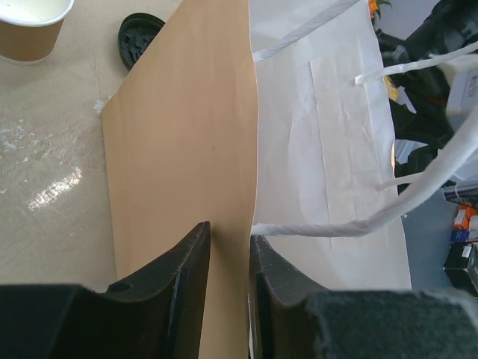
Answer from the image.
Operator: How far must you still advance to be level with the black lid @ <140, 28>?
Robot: 32.6 cm.
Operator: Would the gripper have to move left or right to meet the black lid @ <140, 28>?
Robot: Left.
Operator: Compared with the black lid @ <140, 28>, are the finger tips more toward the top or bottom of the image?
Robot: Bottom.
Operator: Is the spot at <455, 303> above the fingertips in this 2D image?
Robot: No.
